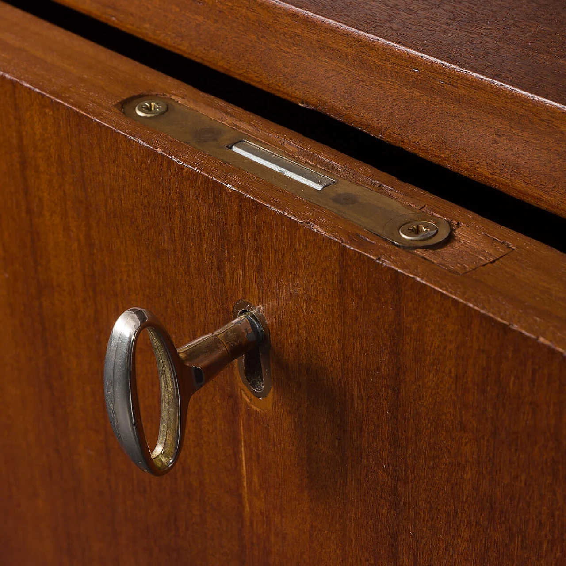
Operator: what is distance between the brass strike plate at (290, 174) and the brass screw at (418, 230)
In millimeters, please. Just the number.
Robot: 28
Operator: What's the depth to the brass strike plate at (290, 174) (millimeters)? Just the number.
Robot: 225
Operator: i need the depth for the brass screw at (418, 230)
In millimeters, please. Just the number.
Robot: 211
